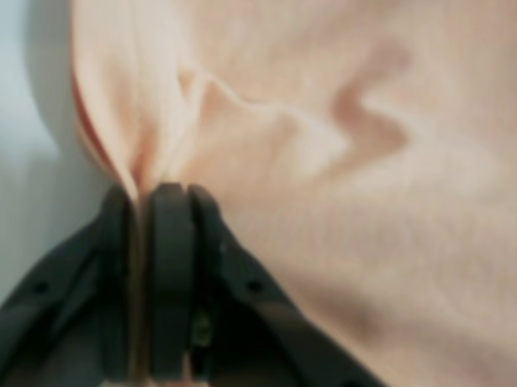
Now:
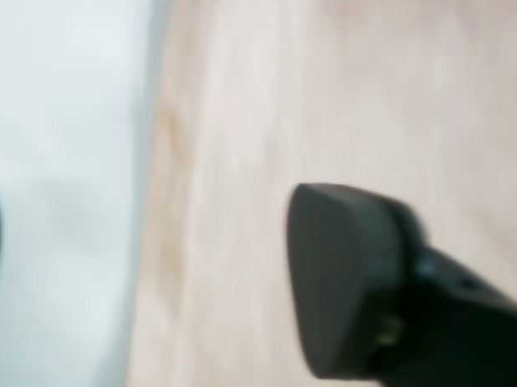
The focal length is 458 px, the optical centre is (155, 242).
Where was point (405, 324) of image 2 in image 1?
on the gripper
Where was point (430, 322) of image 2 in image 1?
on the gripper
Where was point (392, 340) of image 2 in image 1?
on the gripper
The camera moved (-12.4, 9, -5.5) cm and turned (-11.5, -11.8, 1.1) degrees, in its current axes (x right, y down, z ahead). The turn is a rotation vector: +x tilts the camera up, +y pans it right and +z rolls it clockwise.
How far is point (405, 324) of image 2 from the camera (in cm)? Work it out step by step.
Match in image 1: it moves with the camera, so can't triangulate
Estimated depth ≈ 7.4 cm
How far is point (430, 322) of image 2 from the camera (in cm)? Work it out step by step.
Match in image 1: it moves with the camera, so can't triangulate
Estimated depth ≈ 6.9 cm
